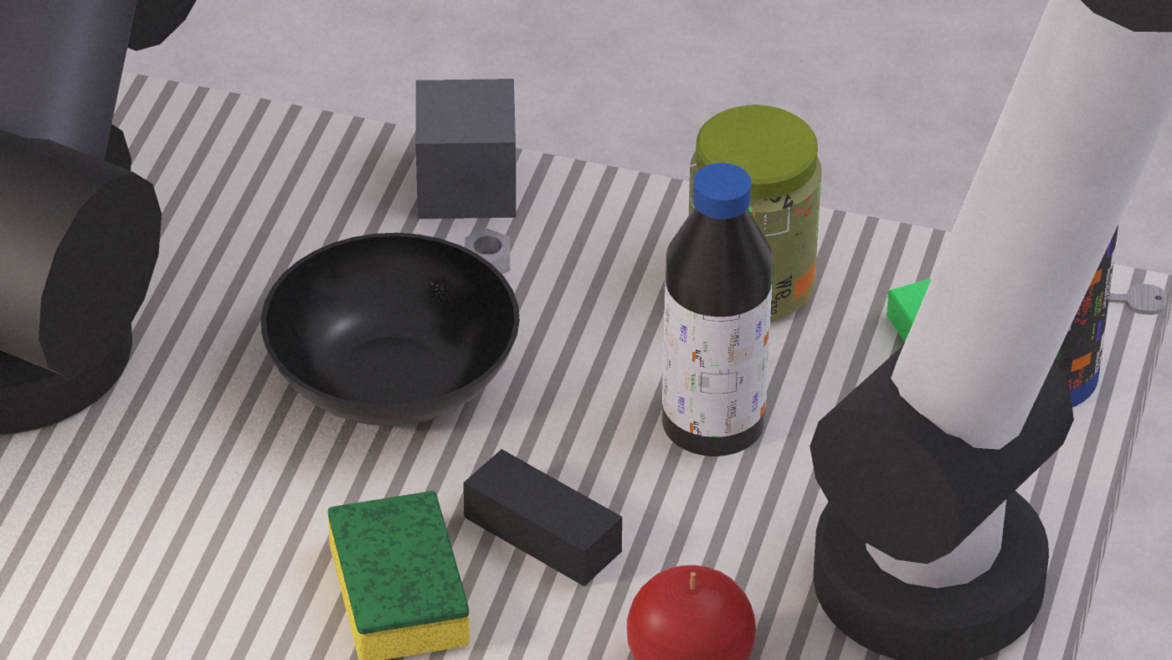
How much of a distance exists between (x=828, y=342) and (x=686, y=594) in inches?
10.76

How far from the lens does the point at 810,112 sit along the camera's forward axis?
364.0 cm

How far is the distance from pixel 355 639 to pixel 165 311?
0.939 feet

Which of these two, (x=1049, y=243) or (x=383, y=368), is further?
(x=383, y=368)

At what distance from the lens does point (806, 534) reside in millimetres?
2165

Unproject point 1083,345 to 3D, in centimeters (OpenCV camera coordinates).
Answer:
(27.2, 0.8, 220.7)

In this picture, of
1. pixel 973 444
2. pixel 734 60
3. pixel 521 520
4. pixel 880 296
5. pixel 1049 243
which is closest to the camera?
pixel 1049 243

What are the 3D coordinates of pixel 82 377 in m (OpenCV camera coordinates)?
(-0.276, 0.026, 2.211)

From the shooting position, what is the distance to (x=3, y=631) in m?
2.110

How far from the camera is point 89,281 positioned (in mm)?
2023

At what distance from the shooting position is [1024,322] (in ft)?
6.345

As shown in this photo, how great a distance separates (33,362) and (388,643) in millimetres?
237

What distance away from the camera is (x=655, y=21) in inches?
147.05

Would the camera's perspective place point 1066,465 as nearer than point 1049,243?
No

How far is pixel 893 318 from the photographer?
7.486ft

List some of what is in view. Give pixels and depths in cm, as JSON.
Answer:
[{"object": "bottle", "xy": [717, 319], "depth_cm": 213.9}, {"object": "block", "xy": [542, 517], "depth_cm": 213.6}]

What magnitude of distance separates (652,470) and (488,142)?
0.234 metres

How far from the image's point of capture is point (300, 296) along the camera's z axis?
88.89 inches
